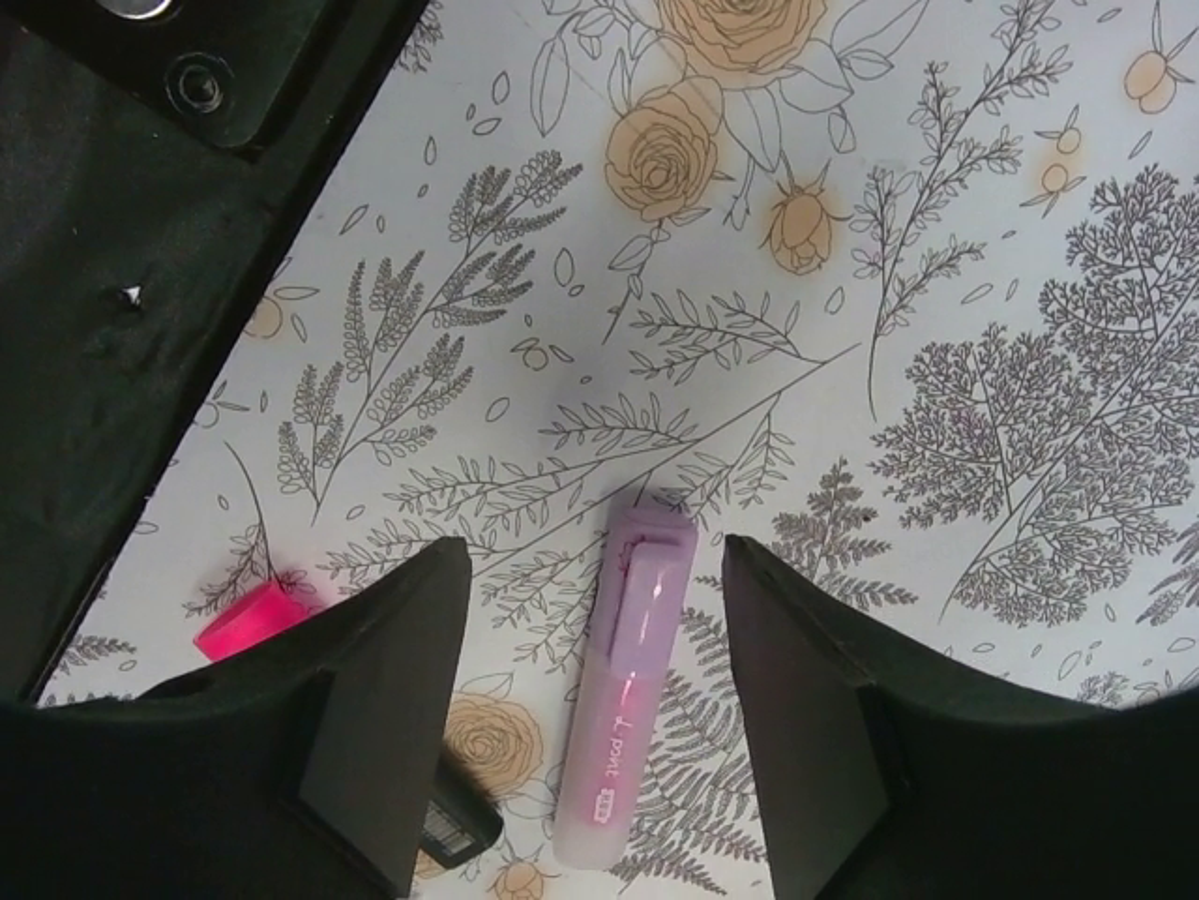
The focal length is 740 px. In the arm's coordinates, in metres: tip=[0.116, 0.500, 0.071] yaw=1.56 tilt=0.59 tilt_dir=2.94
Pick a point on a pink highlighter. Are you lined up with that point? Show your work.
Pink highlighter: at (651, 542)
Going straight down, the gripper lands at: (572, 474)
Offset right in the picture ≈ 0.018 m
Offset up in the picture ≈ -0.014 m
Picture right, in the arm's axes = (cos(yaw), sin(yaw)) = (cos(1.56), sin(1.56)) = (0.011, 1.000)
Picture up, in the arm's axes = (-sin(yaw), cos(yaw)) = (-1.000, 0.011)
Move = offset right × picture right + offset up × picture up = 0.018 × (0.011, 1.000) + (-0.014) × (-1.000, 0.011) = (0.014, 0.018) m
New position = tip + move = (0.116, 0.500) + (0.014, 0.018) = (0.130, 0.518) m
Length of the move = √(0.014² + 0.018²) = 0.023 m
Lined up (within 0.02 m)? 0.023 ≥ 0.02, so no
